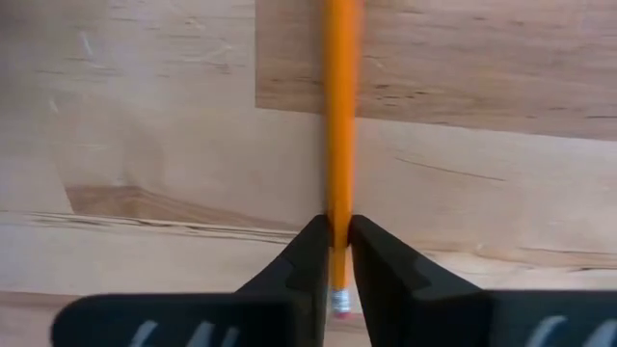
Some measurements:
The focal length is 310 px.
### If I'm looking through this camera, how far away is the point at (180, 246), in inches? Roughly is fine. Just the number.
5

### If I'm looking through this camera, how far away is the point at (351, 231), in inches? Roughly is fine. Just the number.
4

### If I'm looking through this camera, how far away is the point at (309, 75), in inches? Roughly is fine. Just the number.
3

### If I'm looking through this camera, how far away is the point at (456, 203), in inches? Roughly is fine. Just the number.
4

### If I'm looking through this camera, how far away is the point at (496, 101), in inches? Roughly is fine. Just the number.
4

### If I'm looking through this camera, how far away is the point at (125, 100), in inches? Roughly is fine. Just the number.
3

